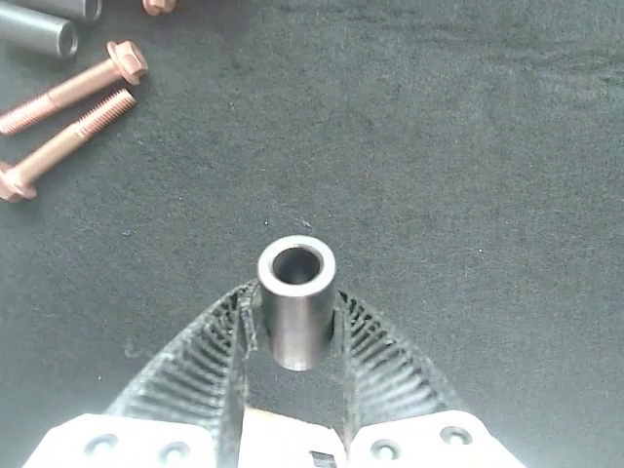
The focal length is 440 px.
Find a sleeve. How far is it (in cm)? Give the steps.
Position in the image: (296, 313)
Edge pixels: (261, 304), (334, 301)
Size in the image = √((334 − 261)² + (304 − 301)²) = 73 px
Actual size ≈ 1.9 cm
Depth = focal length × actual size ÷ size in the image = 440 × 1.9 ÷ 73 = 11.5 cm
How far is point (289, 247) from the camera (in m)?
0.115
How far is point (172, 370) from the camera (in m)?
0.092
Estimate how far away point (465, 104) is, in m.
0.228
